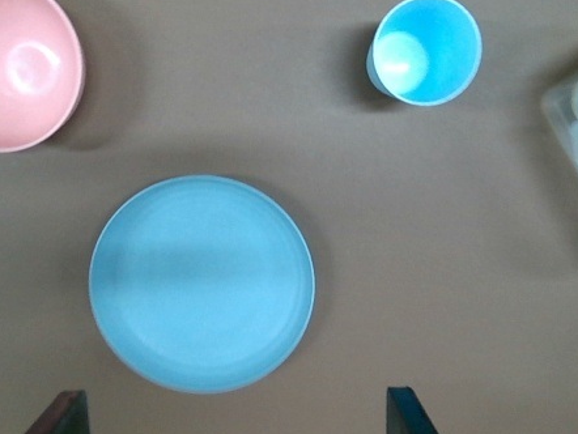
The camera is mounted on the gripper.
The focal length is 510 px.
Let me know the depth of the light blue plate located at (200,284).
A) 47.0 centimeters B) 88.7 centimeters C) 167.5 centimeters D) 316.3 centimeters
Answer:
A)
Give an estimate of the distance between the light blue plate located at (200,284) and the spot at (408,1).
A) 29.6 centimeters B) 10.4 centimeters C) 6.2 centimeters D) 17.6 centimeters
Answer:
A)
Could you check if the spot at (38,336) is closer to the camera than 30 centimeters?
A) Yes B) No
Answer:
B)
